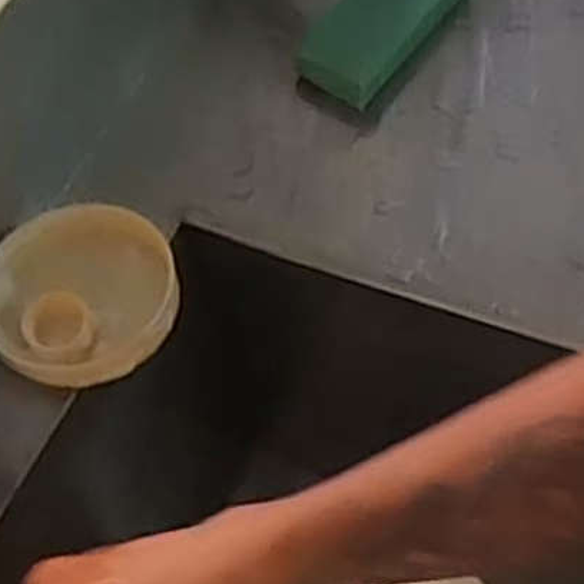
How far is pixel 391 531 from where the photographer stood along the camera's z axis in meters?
0.37

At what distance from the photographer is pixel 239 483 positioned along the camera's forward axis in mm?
921

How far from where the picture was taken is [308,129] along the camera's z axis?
2.478ft

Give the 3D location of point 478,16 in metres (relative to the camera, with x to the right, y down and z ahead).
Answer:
(0.146, -0.214, 0.764)

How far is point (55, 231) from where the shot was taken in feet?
2.12

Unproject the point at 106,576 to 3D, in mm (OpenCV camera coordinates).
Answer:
(-76, 116, 396)

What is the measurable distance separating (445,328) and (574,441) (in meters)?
0.28

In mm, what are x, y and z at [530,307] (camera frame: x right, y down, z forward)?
(160, 10, 640)

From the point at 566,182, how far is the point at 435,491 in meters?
0.38

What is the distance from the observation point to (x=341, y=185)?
0.70 meters

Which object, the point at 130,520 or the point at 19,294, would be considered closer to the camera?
the point at 19,294

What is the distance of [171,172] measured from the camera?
0.71 meters

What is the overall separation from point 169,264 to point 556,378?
30.2 cm

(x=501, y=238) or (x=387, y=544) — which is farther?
(x=501, y=238)

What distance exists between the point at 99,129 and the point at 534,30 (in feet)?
1.12

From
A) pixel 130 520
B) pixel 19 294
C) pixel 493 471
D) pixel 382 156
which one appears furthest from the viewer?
pixel 130 520

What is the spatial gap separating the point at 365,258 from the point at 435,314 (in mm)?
61

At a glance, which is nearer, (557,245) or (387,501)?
(387,501)

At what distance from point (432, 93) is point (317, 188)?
0.12 m

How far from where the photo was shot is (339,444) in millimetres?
894

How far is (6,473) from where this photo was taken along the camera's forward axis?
62.5cm

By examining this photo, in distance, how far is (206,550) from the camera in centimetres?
37.5

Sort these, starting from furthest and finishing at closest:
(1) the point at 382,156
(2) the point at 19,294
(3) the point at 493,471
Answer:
1. (1) the point at 382,156
2. (2) the point at 19,294
3. (3) the point at 493,471
